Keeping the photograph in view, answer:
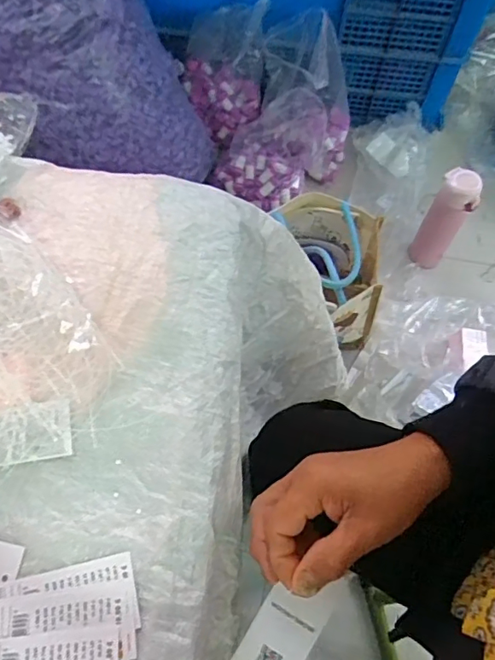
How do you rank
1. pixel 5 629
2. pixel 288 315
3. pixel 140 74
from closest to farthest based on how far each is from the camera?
pixel 5 629 < pixel 288 315 < pixel 140 74

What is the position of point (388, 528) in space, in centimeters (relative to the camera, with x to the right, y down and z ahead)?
(8.9, 12.5, 32.9)

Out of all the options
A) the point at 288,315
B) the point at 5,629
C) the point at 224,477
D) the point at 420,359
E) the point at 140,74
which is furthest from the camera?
the point at 420,359

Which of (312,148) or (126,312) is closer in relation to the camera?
(126,312)

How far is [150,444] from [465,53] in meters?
1.074

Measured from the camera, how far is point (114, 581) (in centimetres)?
32.1

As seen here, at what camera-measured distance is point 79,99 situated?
0.794 meters

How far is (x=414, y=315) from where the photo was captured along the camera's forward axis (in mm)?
957

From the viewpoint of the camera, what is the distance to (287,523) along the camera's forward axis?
1.105ft

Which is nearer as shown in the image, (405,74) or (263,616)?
(263,616)

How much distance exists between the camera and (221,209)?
440mm

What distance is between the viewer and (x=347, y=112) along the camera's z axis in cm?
108.0

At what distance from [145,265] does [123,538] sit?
191mm

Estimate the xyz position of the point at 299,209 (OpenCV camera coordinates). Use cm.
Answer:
(8.2, -18.8, 83.5)

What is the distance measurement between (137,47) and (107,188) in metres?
0.508

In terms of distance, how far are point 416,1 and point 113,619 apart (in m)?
1.037

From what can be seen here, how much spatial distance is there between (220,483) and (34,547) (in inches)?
4.86

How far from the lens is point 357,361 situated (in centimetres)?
95.1

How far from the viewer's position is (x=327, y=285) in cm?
73.8

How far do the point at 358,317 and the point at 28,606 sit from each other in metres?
0.624

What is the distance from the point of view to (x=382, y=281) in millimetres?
1005

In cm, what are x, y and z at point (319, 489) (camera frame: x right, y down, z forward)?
(4.6, 10.2, 33.6)

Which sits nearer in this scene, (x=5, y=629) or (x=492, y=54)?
(x=5, y=629)
